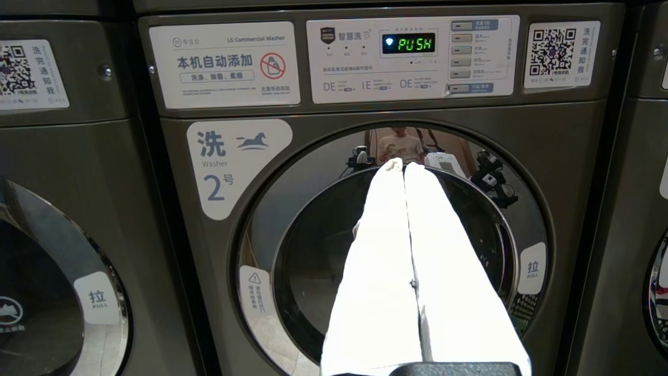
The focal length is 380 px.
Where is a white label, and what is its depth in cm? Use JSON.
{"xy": [226, 63], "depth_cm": 49.5}
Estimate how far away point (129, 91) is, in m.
0.55
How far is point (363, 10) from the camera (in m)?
0.48
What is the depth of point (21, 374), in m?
0.71
